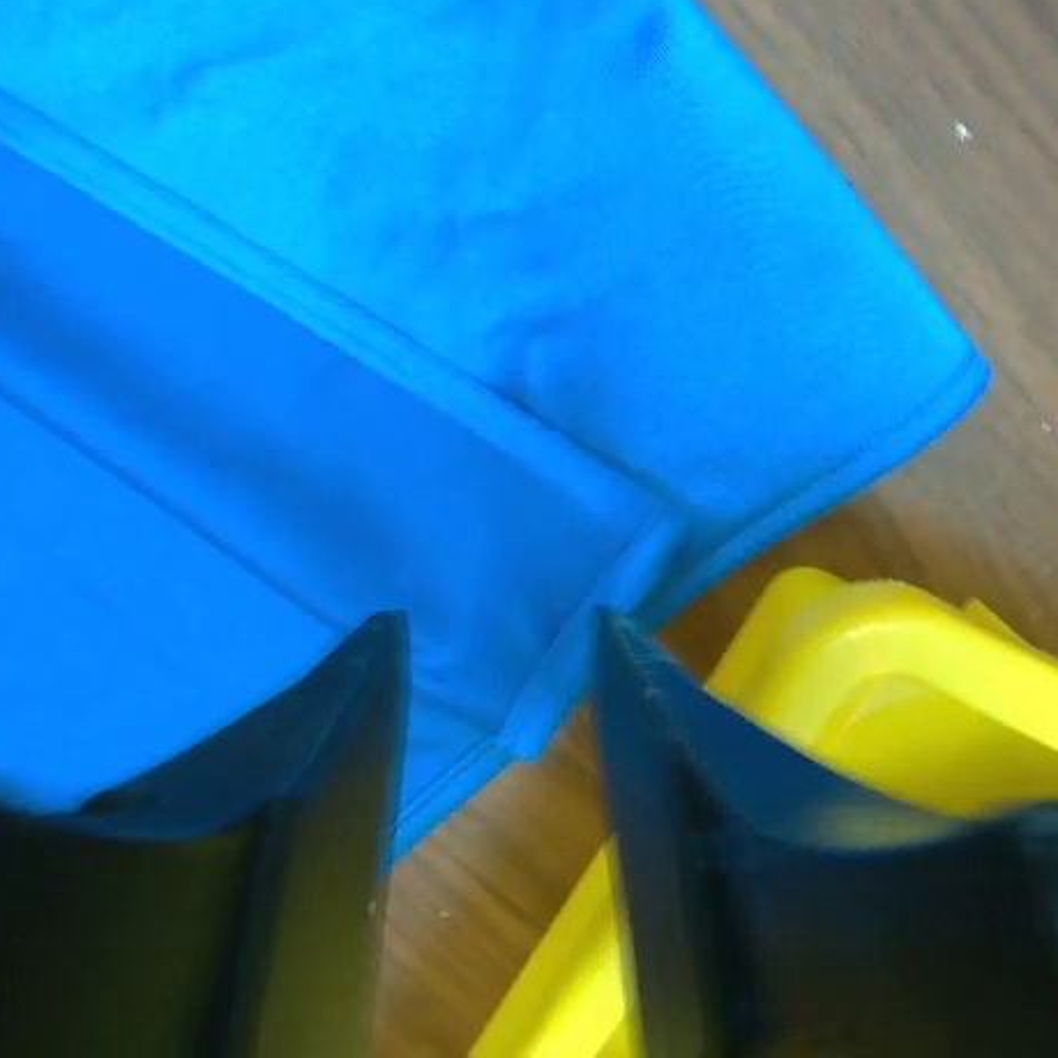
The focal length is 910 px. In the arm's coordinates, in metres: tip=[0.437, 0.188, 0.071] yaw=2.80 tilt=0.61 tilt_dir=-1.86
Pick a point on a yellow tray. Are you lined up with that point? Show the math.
Yellow tray: at (939, 664)
Spot straight below the gripper: (508, 533)
Error right in the image ~ 0.070 m
Error up in the image ~ -0.004 m
Image right, in the arm's axes = (cos(yaw), sin(yaw)) = (cos(2.80), sin(2.80)) = (-0.942, 0.335)
Image up, in the arm's axes = (-sin(yaw), cos(yaw)) = (-0.335, -0.942)
Move = error right * image right + error up * image up = 0.070 * (-0.942, 0.335) + (-0.004) * (-0.335, -0.942) = (-0.065, 0.027) m
Goal = tip + move = (0.437, 0.188) + (-0.065, 0.027) = (0.372, 0.215) m
Distance to move = sqrt((-0.065)**2 + 0.027**2) = 0.070 m
Lined up (within 0.02 m)? 0.070 >= 0.02, so no
